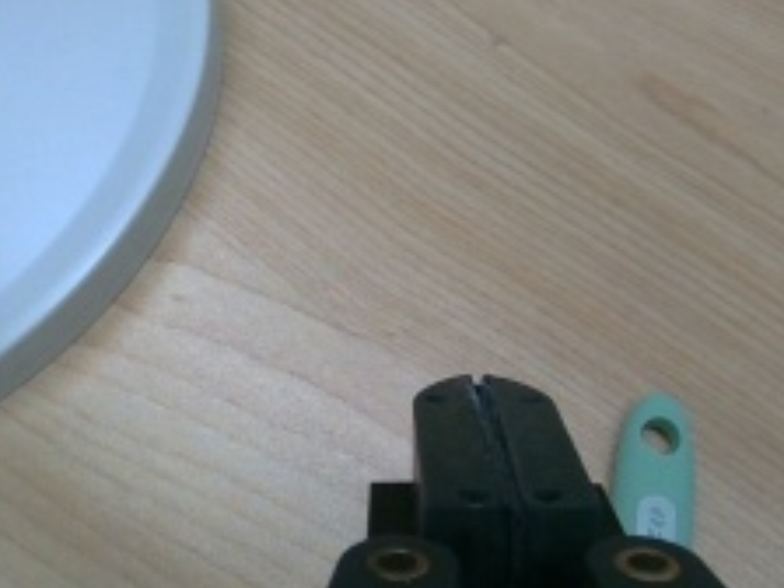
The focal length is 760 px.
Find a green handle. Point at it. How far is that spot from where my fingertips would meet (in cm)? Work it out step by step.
Where the fingertips would meet: at (471, 449), depth ≈ 11.2 cm
Green handle: at (656, 474), depth ≈ 14.2 cm
Forward = object depth - fingertip depth = 14.2 - 11.2 = 3.0 cm
Right of the fingertips ≈ 3.7 cm
Down from the fingertips ≈ 0.7 cm
Distance = sqrt(forward^2 + right^2 + down^2) = sqrt(3.0^2 + 3.7^2 + 0.7^2) = 4.8 cm
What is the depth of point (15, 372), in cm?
15.0
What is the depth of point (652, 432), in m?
0.149
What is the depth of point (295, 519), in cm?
14.4
